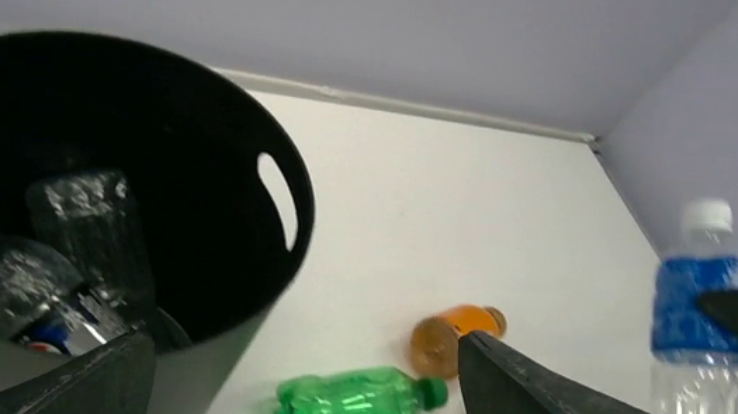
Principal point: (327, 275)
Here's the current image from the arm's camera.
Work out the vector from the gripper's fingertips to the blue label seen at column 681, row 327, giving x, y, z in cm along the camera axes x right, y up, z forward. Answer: (24.0, -1.8, 21.1)
